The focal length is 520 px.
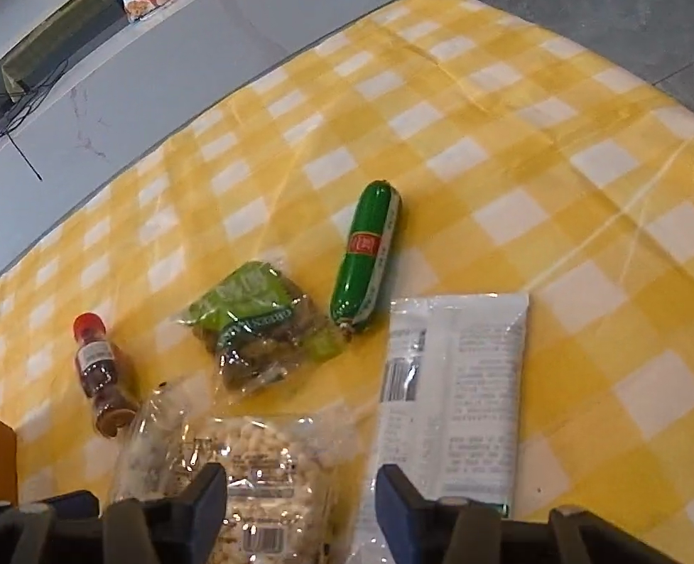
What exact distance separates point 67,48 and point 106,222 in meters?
1.360

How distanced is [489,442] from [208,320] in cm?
15.3

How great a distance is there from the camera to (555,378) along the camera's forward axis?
202mm

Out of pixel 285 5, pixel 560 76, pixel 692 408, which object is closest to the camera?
pixel 692 408

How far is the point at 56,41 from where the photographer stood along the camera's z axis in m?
1.370

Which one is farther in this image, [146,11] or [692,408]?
[146,11]

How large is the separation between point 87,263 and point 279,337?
0.801 feet

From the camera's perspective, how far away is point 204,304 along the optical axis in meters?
0.271

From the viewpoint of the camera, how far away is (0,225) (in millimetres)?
1387

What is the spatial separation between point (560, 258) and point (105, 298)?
307 millimetres

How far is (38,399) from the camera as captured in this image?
33.2 centimetres

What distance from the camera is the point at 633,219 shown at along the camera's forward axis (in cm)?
23.0

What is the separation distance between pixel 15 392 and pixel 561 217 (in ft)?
1.299

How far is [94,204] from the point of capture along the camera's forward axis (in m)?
0.472

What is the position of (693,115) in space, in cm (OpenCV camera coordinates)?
(20.3, -10.3, 25.3)

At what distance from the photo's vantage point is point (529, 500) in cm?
17.7

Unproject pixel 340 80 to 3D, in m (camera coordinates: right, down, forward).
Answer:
(-0.003, -0.163, 0.408)

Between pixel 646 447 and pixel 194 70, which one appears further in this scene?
pixel 194 70

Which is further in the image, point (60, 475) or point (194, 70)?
point (194, 70)

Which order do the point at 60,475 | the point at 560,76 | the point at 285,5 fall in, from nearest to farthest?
the point at 60,475
the point at 560,76
the point at 285,5

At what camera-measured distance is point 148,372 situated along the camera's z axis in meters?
0.299

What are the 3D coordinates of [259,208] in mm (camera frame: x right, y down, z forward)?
(-57, -49, 347)

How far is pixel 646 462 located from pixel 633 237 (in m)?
0.106
